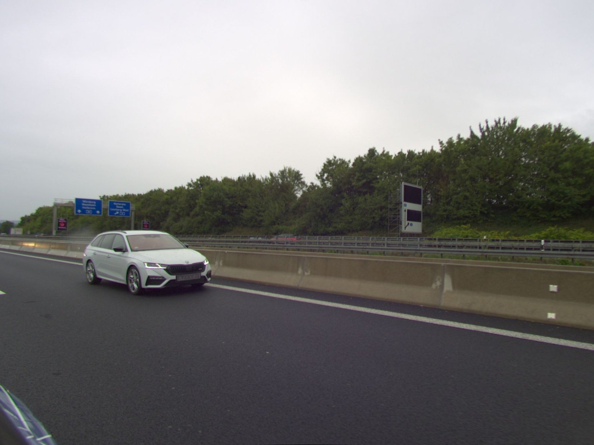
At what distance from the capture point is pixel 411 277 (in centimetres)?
721

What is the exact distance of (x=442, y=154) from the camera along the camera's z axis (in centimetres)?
4698

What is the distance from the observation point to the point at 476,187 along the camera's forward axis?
45.1 m

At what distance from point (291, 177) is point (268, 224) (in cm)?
1116

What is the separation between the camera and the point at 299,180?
67.8 meters

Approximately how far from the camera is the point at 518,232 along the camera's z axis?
38823 mm

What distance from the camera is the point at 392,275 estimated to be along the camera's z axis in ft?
24.6

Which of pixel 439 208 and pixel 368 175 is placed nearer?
pixel 439 208

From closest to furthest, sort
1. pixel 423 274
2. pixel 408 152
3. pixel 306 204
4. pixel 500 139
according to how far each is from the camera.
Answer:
pixel 423 274 < pixel 500 139 < pixel 408 152 < pixel 306 204

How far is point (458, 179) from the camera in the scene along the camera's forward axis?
45.8 meters

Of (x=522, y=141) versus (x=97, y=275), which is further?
(x=522, y=141)

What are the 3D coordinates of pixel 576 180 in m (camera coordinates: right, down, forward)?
(27.91, -4.12, 36.19)

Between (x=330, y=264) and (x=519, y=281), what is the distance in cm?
391

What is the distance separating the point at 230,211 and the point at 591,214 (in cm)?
5691

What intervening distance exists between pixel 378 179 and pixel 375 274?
4433 cm

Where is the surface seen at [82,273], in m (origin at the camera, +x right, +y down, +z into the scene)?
(-6.09, 1.40, 10.73)

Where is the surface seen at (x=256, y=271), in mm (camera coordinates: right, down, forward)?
(-1109, 1314, 10312)

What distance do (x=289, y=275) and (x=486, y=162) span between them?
3774 cm

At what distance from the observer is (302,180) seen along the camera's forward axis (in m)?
68.7

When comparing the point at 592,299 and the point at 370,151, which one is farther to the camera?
the point at 370,151

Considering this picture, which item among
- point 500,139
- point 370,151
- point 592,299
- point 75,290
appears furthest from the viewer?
point 370,151

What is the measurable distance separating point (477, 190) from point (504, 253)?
75.8 feet

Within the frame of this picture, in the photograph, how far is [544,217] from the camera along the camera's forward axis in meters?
39.3
